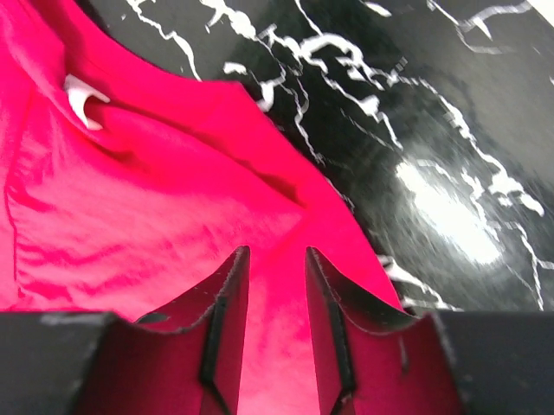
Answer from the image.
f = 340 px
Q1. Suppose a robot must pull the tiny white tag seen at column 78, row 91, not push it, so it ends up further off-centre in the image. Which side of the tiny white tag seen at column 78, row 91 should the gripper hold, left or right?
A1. Left

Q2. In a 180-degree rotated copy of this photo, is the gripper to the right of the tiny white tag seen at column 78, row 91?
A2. No

